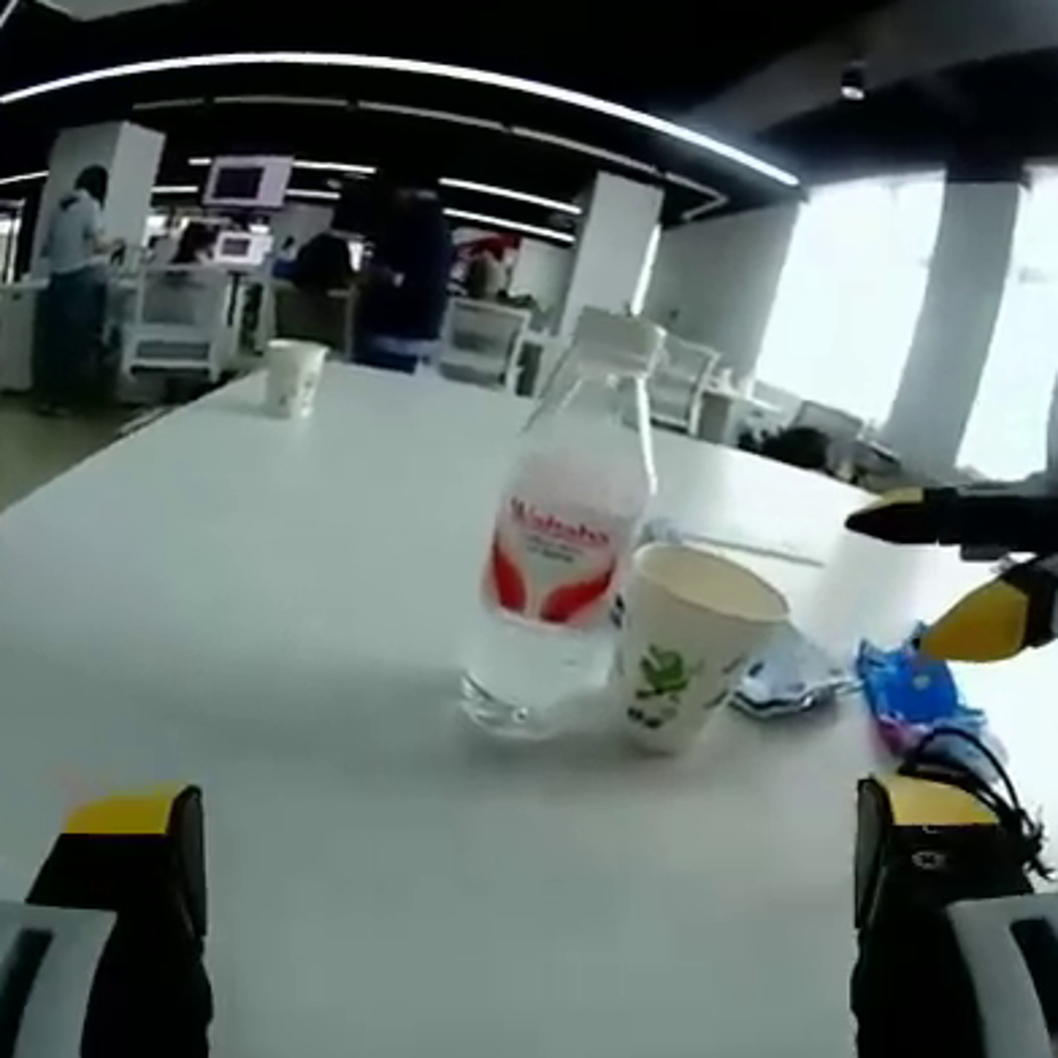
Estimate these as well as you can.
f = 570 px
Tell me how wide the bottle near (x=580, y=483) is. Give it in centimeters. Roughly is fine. Close to 5 cm.
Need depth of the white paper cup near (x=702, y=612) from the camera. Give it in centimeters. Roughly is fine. Roughly 22 cm from the viewpoint.
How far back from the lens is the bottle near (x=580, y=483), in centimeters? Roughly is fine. It's roughly 19 cm from the lens.
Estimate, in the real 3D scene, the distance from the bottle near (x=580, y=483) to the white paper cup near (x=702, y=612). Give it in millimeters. About 74 mm, straight-line.
